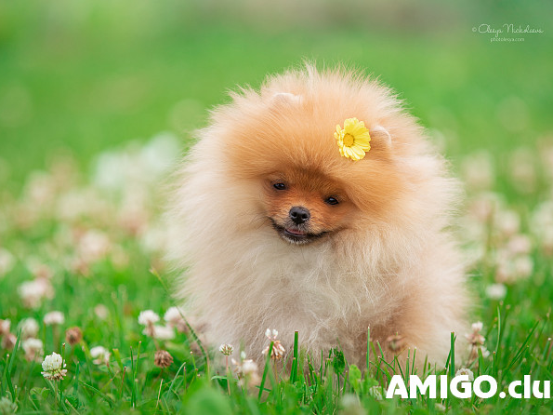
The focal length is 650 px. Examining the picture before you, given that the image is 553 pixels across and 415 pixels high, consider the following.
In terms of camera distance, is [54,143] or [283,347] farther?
[54,143]

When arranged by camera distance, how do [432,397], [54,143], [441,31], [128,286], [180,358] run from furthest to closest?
1. [441,31]
2. [54,143]
3. [128,286]
4. [180,358]
5. [432,397]

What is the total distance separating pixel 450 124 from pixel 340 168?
5.47 m

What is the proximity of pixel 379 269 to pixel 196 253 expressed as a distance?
2.50 feet

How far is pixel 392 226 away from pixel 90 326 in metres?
1.70

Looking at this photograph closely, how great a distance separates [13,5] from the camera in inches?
499

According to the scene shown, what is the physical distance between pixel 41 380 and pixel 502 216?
10.9 feet

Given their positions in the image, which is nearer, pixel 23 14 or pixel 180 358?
pixel 180 358

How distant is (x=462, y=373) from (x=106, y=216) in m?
3.60

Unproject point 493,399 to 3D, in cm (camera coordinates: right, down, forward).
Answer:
(82, 72, 247)

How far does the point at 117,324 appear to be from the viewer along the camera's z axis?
3277 mm

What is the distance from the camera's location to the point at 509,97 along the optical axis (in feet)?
27.3

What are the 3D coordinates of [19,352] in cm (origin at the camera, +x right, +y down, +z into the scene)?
(-118, 66, 300)

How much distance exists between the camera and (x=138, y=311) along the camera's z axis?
3664 millimetres

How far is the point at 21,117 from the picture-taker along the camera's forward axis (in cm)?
921

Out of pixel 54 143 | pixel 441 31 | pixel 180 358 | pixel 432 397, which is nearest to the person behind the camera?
pixel 432 397

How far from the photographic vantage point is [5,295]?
3918 mm

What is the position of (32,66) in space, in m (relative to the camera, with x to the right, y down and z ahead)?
(-4.27, -2.46, 11.43)

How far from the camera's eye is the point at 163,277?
4.16 meters

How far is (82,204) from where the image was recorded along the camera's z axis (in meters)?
5.63

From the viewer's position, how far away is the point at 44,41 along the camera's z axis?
40.8ft

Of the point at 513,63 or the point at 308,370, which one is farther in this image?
the point at 513,63

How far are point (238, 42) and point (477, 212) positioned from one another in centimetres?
811
